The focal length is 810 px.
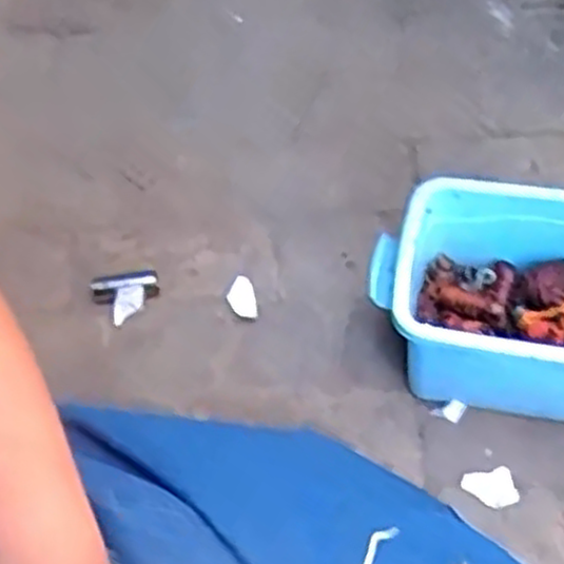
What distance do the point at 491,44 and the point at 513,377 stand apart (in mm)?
587

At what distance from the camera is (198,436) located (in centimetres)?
69.3

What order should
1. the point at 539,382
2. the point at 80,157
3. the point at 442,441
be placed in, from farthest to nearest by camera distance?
the point at 80,157 > the point at 442,441 > the point at 539,382

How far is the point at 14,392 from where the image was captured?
1.047 feet

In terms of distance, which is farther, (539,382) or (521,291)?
(521,291)

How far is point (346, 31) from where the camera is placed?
1.182m

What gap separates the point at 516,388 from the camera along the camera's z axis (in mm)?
765

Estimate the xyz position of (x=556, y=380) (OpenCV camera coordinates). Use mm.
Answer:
(250, 90, 729)

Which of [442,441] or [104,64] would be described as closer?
[442,441]

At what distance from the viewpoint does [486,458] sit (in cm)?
81.3

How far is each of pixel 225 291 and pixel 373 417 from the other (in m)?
0.238

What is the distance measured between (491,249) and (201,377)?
1.142 feet

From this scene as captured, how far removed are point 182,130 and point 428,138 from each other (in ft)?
1.067

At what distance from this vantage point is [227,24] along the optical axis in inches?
48.23

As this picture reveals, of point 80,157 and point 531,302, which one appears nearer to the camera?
point 531,302

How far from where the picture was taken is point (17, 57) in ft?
4.074

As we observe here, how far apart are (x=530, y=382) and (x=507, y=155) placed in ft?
1.268

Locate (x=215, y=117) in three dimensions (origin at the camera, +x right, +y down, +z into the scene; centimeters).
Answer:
(-8.9, -22.1, 113.7)

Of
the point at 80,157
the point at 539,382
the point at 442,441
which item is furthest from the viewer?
the point at 80,157

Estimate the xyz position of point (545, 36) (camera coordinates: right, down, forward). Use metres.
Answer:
(0.366, -0.338, 1.152)

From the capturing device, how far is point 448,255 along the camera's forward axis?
0.889 metres

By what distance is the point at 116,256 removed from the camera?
101.0 centimetres

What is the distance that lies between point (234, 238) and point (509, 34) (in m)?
0.493
